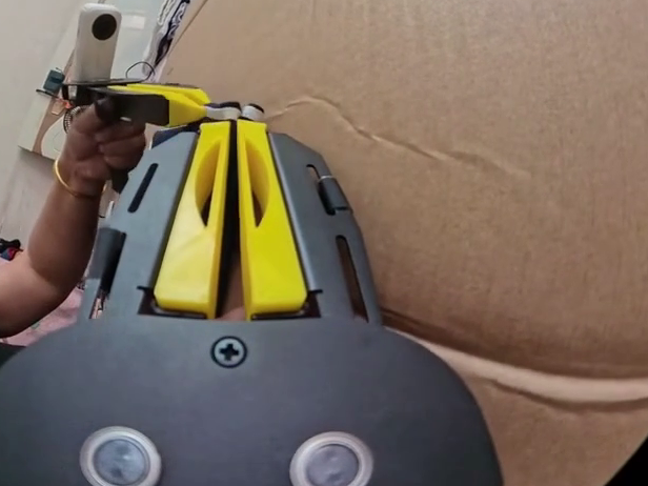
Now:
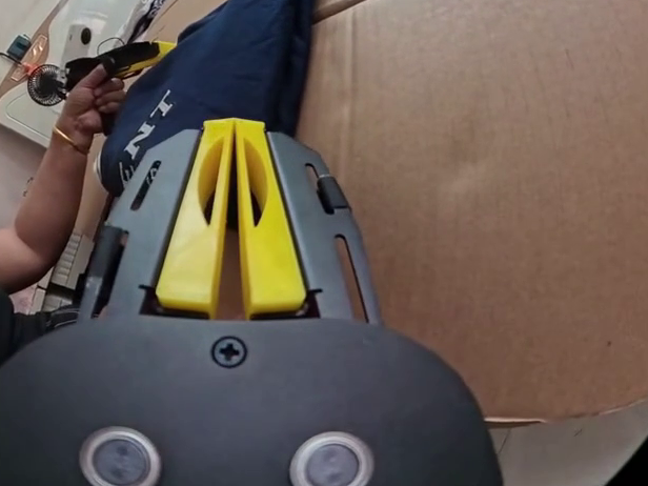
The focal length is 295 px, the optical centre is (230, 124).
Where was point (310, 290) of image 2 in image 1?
on the gripper
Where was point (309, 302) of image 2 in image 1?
on the gripper
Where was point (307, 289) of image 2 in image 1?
on the gripper
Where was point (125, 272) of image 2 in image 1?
on the gripper
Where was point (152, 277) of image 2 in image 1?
on the gripper
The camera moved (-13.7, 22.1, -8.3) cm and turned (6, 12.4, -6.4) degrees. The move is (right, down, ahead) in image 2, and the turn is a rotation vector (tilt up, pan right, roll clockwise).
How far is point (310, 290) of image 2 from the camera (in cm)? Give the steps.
Same point in image 1: it moves with the camera, so can't triangulate
Estimated depth ≈ 6.1 cm
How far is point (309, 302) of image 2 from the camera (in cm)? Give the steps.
Same point in image 1: it moves with the camera, so can't triangulate
Estimated depth ≈ 6.0 cm
